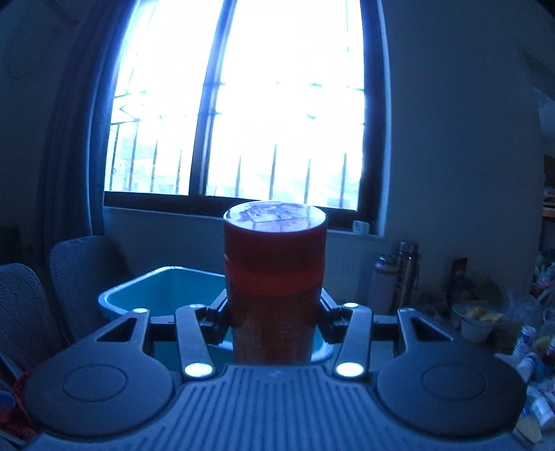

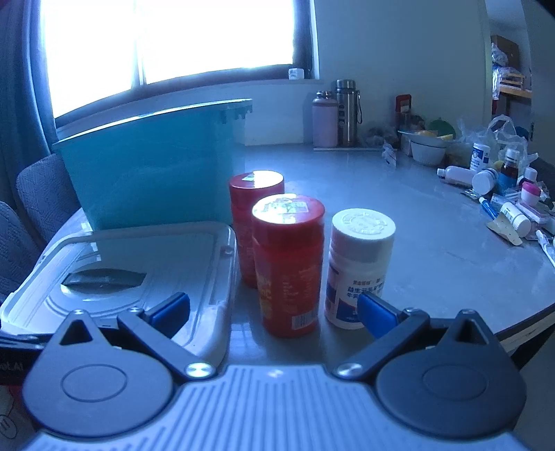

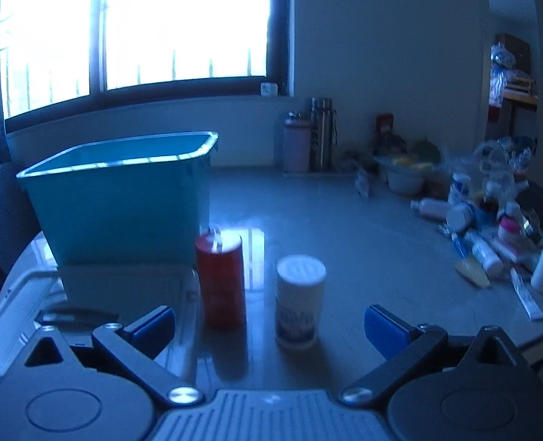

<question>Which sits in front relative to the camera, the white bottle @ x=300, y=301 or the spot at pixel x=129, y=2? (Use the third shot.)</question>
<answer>the white bottle @ x=300, y=301</answer>
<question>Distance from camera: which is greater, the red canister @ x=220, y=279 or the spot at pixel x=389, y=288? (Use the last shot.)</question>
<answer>the spot at pixel x=389, y=288</answer>
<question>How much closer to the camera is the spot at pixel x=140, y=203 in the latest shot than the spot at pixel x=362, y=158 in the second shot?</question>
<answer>31.1 centimetres</answer>
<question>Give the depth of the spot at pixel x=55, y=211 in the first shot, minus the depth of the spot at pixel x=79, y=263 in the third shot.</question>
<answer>39.2 centimetres</answer>
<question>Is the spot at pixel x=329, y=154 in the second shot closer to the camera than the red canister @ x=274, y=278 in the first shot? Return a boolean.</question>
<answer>false</answer>
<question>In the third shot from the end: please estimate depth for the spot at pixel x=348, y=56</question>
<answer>about 90.2 centimetres</answer>
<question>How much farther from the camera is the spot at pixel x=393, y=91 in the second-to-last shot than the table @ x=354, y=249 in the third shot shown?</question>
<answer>28.3 centimetres</answer>
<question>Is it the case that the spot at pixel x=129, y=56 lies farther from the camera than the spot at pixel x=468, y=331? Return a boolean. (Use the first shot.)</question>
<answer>true</answer>
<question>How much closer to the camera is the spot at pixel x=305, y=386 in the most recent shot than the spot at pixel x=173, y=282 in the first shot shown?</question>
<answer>22.0 centimetres</answer>
